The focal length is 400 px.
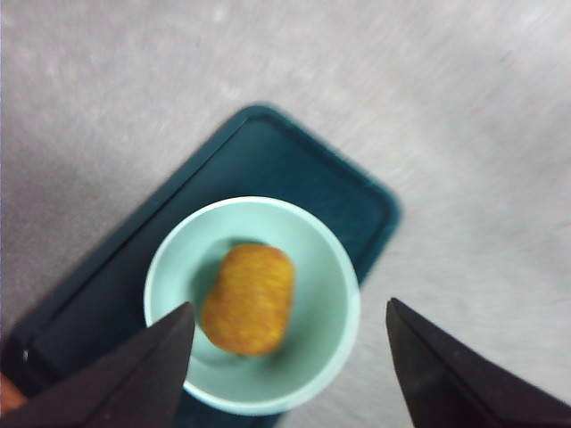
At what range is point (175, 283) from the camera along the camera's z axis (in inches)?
10.24

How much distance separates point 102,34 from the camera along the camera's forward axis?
13.87 inches

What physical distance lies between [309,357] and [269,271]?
2.28 inches

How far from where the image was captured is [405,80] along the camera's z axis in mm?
402

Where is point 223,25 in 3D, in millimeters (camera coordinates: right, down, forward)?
(-65, -178, 383)

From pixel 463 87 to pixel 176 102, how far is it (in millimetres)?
283

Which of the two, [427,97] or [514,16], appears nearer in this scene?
[427,97]

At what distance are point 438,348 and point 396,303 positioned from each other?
2.8cm

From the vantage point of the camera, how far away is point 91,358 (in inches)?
10.00

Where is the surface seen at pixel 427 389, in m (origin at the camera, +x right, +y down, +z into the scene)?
(0.031, 0.040, 0.094)

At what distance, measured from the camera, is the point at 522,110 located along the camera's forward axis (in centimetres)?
41.9

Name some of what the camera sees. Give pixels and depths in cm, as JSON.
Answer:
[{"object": "bowl", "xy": [335, 312], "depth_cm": 25.6}]

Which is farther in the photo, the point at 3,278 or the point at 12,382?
the point at 3,278

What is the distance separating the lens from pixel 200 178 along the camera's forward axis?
31.7 centimetres

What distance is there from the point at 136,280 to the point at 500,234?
0.301 metres

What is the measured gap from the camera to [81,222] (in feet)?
0.947

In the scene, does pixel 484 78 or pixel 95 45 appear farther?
pixel 484 78

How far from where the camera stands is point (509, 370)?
311 mm
